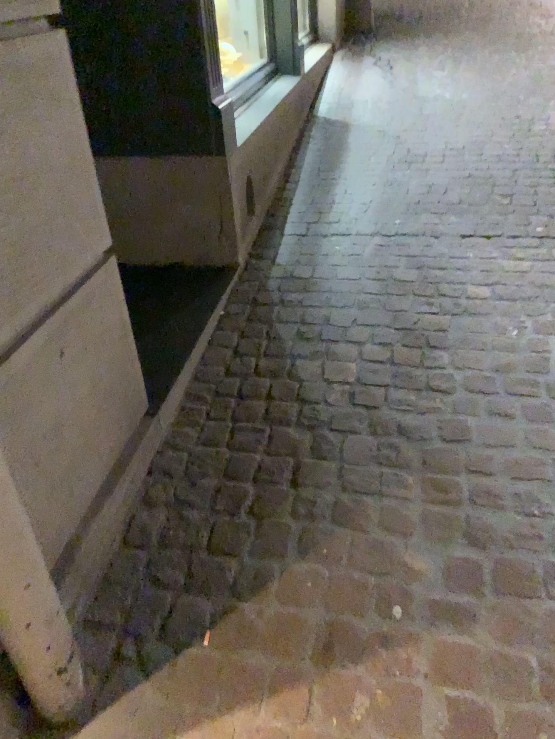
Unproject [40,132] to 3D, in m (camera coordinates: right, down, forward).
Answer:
(-0.44, -0.43, 1.15)

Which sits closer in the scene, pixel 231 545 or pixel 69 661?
pixel 69 661

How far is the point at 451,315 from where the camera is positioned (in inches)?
87.5

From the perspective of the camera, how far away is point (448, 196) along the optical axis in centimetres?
308

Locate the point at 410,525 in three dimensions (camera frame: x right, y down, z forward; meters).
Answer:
(0.32, 0.40, 1.48)

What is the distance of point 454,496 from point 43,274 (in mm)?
1093

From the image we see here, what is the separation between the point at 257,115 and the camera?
3.27m

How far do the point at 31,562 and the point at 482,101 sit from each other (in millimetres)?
4479

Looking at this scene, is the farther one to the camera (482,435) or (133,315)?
(133,315)

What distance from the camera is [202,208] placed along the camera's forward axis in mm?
2457

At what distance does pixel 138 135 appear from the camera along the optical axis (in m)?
2.37

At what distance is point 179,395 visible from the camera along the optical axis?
6.22 feet

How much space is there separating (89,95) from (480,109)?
2.94 metres

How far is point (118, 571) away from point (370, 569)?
22.8 inches

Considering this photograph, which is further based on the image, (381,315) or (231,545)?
(381,315)

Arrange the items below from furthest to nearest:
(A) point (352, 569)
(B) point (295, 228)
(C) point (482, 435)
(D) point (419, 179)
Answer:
(D) point (419, 179)
(B) point (295, 228)
(C) point (482, 435)
(A) point (352, 569)

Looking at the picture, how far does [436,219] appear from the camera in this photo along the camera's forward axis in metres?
2.88

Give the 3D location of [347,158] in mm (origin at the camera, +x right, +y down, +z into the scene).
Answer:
(417, -1199, 3621)

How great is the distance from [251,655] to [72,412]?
0.63 meters

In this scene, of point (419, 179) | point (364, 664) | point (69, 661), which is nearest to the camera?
point (69, 661)

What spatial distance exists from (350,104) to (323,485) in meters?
3.69

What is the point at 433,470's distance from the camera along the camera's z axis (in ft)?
5.32

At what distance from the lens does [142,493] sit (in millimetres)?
1606
